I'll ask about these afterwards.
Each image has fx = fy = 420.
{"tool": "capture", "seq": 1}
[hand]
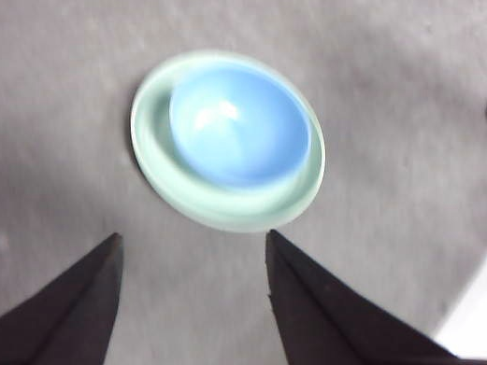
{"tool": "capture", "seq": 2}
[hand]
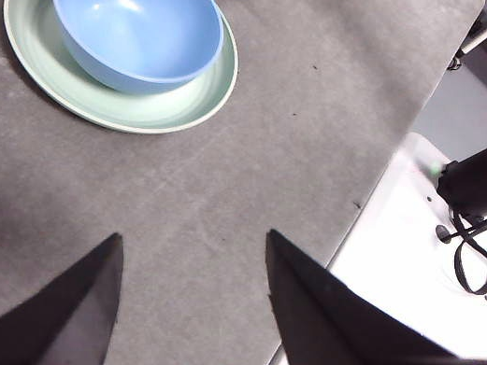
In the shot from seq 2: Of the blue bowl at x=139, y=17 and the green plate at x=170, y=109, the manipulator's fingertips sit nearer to the green plate.
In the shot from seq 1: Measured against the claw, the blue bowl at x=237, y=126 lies right.
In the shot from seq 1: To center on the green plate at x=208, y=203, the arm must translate right.
